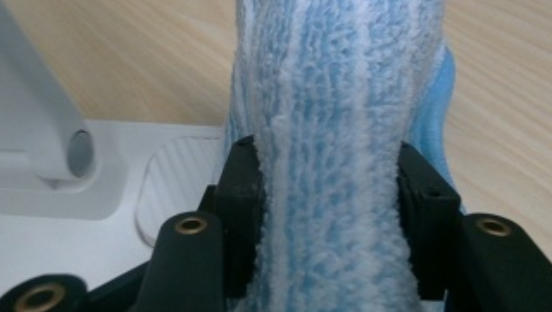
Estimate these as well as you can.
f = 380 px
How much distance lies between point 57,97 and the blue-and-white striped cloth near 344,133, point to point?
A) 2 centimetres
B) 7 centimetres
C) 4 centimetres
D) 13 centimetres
B)
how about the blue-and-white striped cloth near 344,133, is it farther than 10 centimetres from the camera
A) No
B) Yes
A)
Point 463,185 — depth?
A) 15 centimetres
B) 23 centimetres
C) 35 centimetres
A)
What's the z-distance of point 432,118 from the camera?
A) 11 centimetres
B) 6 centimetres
A)
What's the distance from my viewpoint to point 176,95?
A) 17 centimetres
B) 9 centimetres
A)
